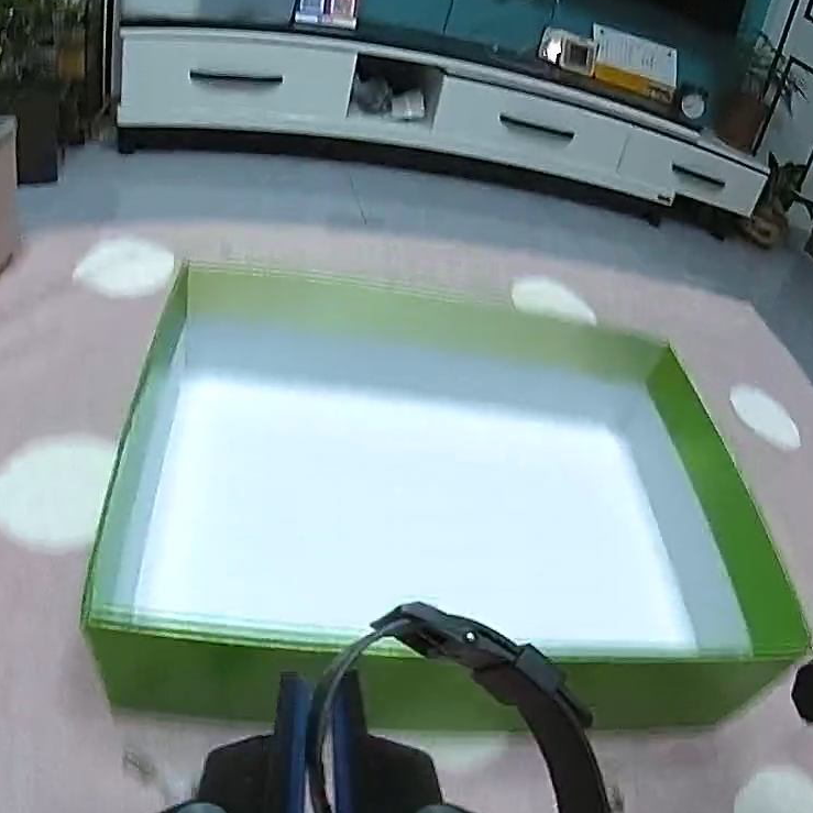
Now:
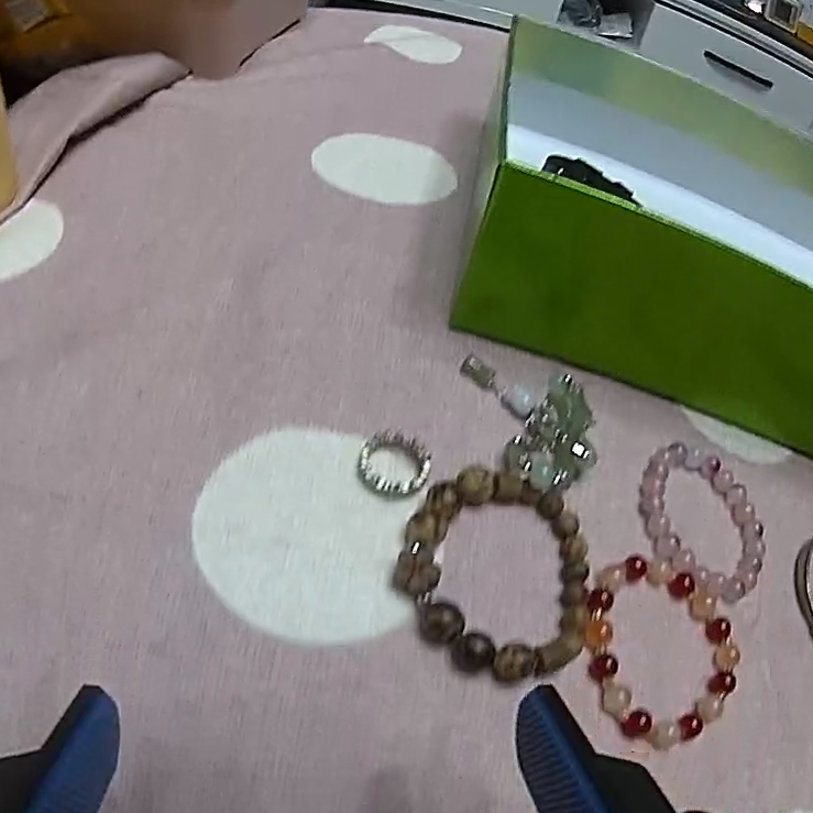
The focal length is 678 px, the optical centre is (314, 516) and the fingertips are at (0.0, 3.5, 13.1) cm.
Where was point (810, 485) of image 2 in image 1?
[531, 769]
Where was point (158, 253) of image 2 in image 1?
out of view
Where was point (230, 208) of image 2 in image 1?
out of view
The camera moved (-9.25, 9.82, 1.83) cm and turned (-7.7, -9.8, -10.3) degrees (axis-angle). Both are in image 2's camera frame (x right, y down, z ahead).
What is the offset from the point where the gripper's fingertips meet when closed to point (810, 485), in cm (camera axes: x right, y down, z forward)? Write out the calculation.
In image 1: (531, 769)
Lens distortion: too large to triangulate
Estimated depth ~ 22.6 cm
Right of the camera ~ 20.6 cm
Down from the camera ~ -1.3 cm
Offset = (right, down, depth) - fingertips = (20.6, -1.3, 22.6) - (0.0, 3.5, 13.1) = (20.6, -4.8, 9.5) cm
If I closed now, would that point be between the fingertips? no
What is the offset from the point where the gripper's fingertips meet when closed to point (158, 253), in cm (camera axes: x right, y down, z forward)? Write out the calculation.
In image 1: out of view, so can't triangulate
Estimated depth ~ 24.9 cm
Right of the camera ~ -6.2 cm
Down from the camera ~ -10.4 cm
Offset = (right, down, depth) - fingertips = (-6.2, -10.4, 24.9) - (0.0, 3.5, 13.1) = (-6.2, -13.9, 11.8) cm
If I closed now, would that point be between the fingertips? no
